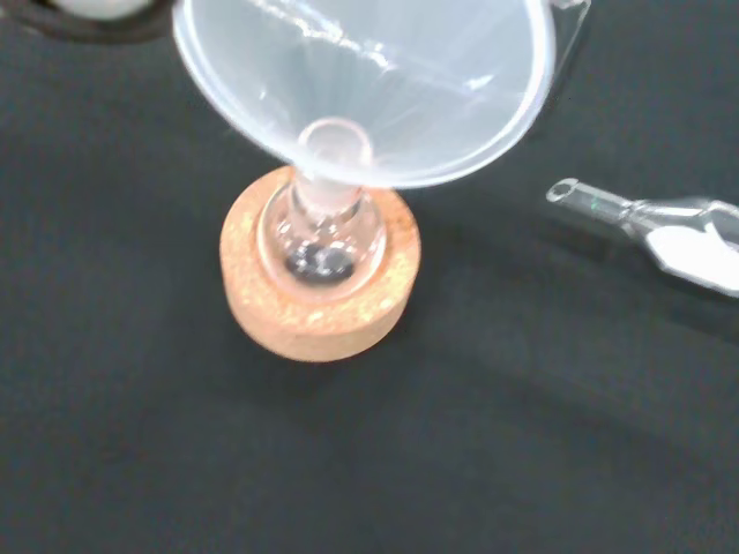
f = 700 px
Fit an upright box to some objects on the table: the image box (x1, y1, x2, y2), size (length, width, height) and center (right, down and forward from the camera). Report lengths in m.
cork ring stand: [221, 167, 420, 362], [0.077, 0.070, 0.031], [-0.021, -0.002, 0.288] m

